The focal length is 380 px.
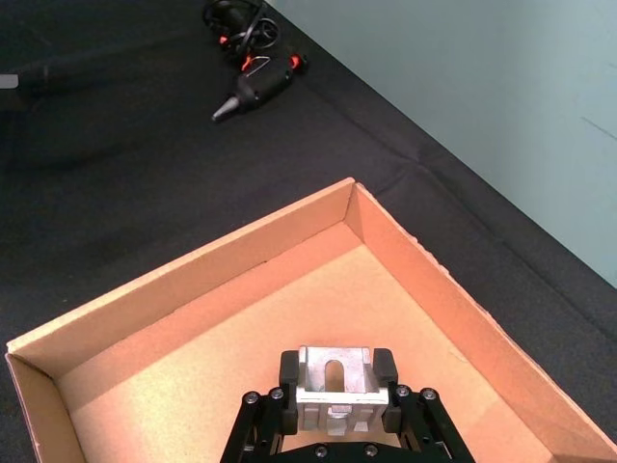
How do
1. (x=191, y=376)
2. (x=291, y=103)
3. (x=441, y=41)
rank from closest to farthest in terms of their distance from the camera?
(x=191, y=376) → (x=291, y=103) → (x=441, y=41)

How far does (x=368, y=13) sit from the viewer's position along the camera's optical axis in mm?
678

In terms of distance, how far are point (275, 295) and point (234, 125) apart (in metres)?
0.162

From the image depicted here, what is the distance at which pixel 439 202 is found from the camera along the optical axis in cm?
29.8

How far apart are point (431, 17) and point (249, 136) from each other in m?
0.435

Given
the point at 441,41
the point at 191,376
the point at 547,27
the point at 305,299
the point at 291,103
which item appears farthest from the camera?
the point at 441,41

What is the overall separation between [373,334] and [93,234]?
191 mm

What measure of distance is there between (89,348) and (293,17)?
33.64 inches

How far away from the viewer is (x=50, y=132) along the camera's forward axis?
0.963ft

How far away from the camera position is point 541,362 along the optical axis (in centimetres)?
23.4

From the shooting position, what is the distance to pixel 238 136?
31.7cm

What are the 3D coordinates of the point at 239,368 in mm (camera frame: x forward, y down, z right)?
(210, 76, -38)

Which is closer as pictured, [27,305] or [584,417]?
[584,417]

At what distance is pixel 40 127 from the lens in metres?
0.295

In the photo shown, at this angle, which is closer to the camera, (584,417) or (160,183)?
(584,417)

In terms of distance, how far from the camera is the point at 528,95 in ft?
1.679

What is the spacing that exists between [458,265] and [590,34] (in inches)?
14.45

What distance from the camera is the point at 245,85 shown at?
12.73 inches

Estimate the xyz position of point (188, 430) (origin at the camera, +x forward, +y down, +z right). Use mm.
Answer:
(190, 100, -60)

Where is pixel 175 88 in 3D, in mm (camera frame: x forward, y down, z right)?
(342, -131, -119)

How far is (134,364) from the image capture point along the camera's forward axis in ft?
0.669

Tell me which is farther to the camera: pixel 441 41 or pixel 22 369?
pixel 441 41

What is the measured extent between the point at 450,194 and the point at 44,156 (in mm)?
312
